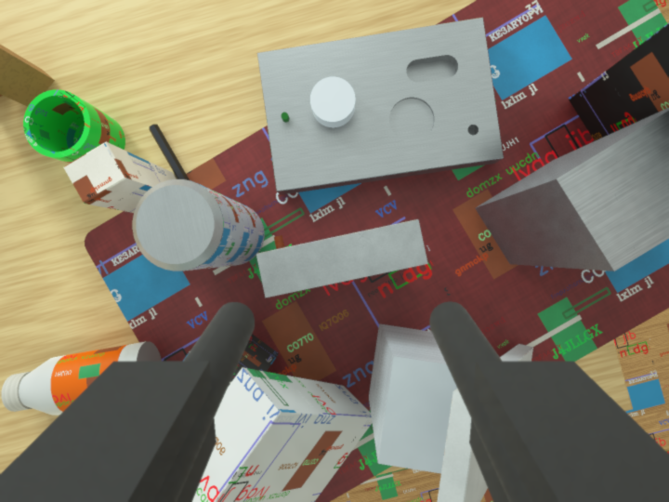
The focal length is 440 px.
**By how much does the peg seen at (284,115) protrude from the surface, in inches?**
0.3 inches.

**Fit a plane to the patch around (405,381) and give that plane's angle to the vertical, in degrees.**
90°.

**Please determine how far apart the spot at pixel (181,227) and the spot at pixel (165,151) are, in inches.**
6.2 inches.

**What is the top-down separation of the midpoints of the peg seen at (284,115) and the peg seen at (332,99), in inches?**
1.6 inches.

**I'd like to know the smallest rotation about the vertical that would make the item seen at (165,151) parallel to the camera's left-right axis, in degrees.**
60°.

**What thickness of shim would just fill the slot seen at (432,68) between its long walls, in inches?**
0.7 inches.

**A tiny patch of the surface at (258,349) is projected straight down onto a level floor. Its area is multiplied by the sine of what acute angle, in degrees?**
0°.

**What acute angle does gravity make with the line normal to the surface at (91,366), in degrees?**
36°.

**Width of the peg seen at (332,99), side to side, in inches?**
1.4 inches.

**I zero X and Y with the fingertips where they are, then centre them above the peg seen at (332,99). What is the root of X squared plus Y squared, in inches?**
5.7 inches.

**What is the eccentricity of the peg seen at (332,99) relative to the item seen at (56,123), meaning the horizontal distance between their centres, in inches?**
8.2 inches.

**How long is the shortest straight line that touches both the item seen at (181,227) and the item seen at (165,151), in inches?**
1.1 inches.

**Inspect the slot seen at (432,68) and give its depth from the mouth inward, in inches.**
0.4 inches.

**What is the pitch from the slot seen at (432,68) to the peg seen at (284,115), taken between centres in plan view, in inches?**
4.9 inches.

